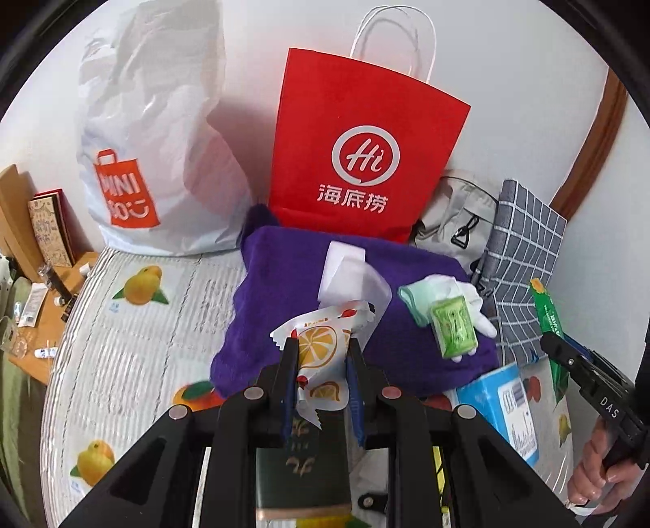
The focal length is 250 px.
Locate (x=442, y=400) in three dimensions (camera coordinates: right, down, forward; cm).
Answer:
(15.5, 15.1, 26.6)

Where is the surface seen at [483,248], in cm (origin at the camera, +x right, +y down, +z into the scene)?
(28.4, -5.9, 36.8)

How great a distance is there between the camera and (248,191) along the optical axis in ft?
1.036

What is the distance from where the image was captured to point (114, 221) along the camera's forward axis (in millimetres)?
223

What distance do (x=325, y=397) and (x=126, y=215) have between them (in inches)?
10.93

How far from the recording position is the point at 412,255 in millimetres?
375

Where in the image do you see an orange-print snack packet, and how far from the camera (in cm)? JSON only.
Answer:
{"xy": [321, 358], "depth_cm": 11.2}

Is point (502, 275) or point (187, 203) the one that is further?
point (502, 275)

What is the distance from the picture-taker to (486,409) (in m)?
0.216

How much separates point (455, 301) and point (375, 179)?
7.60 inches

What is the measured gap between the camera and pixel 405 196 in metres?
0.320

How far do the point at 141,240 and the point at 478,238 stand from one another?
515 millimetres

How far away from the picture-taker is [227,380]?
20.0cm

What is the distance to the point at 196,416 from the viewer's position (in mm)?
65

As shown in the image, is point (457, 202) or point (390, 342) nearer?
point (390, 342)

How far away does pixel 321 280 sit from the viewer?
0.325 metres

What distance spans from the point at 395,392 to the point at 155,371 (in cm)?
25.5

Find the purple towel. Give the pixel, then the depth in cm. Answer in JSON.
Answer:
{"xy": [284, 284], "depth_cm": 30.0}

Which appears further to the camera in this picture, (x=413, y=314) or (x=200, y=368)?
(x=413, y=314)
